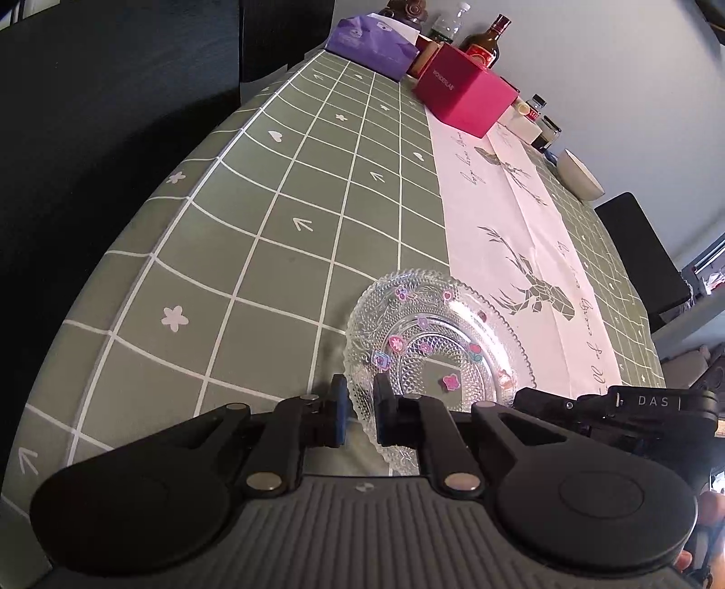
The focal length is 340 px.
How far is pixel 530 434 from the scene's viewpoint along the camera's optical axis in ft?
0.26

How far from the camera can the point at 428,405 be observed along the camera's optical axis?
0.10 meters

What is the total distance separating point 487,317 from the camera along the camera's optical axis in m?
0.23

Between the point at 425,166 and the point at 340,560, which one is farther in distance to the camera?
the point at 425,166

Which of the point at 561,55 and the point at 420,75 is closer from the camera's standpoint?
the point at 420,75

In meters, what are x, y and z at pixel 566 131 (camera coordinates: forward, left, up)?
(0.774, -0.601, 0.508)

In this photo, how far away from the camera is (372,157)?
308mm

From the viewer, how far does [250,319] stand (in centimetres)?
16.6

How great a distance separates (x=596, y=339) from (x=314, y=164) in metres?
0.38

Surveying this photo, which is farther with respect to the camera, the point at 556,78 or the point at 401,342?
the point at 556,78

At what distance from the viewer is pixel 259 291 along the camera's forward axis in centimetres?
17.8

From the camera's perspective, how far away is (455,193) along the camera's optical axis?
1.149ft

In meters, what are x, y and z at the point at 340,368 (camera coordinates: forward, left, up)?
(0.176, 0.012, -0.034)

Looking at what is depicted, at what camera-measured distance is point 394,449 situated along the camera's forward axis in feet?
0.53

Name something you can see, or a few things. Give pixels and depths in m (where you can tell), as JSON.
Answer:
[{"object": "clear cut-glass plate", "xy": [434, 344]}, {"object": "white bowl", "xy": [579, 177], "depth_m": 0.632}, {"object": "purple tissue pack", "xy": [372, 45], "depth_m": 0.455}, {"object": "black chair", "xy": [643, 253], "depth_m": 0.621}, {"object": "white deer-print runner", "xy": [512, 236], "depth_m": 0.362}, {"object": "green checked tablecloth", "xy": [271, 253], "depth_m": 0.194}]

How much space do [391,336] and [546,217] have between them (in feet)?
1.37

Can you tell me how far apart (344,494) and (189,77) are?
0.30 meters

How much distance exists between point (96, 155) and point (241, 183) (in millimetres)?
104
